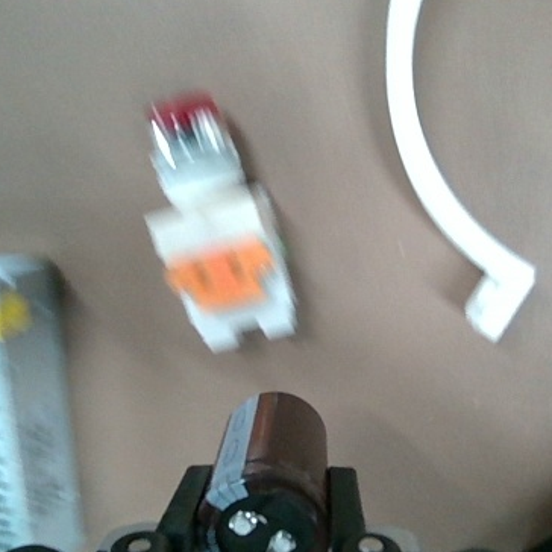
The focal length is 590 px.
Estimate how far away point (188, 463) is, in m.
0.242
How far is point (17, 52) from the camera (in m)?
0.212
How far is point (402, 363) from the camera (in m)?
0.223
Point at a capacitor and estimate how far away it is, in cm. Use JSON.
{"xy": [263, 514], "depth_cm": 13.3}
